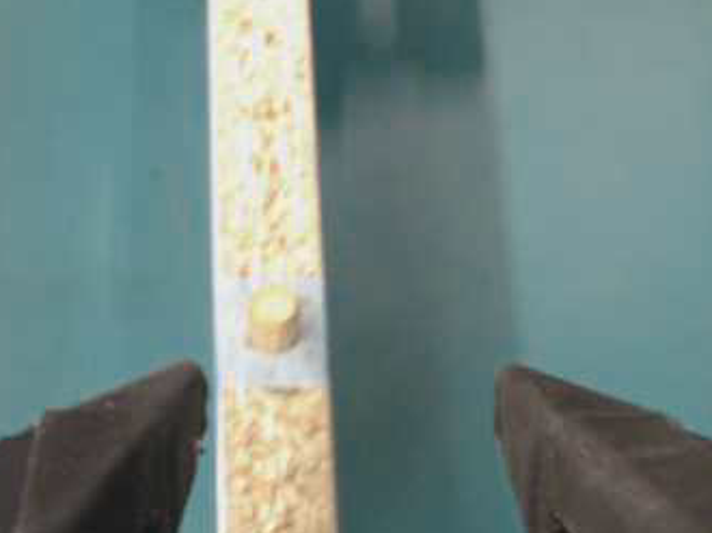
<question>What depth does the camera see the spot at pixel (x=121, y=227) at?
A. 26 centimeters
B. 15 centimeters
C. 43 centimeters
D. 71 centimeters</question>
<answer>A. 26 centimeters</answer>
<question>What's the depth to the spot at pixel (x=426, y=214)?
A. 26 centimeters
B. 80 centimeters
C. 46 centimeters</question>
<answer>A. 26 centimeters</answer>
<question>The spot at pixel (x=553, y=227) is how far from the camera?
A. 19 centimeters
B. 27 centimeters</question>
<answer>B. 27 centimeters</answer>
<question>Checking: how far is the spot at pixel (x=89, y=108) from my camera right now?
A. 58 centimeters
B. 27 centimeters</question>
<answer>B. 27 centimeters</answer>
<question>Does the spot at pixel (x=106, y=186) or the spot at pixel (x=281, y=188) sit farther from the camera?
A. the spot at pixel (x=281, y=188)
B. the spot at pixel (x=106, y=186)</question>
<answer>B. the spot at pixel (x=106, y=186)</answer>
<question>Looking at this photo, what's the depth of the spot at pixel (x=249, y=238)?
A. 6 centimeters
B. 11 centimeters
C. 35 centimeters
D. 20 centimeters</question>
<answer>D. 20 centimeters</answer>
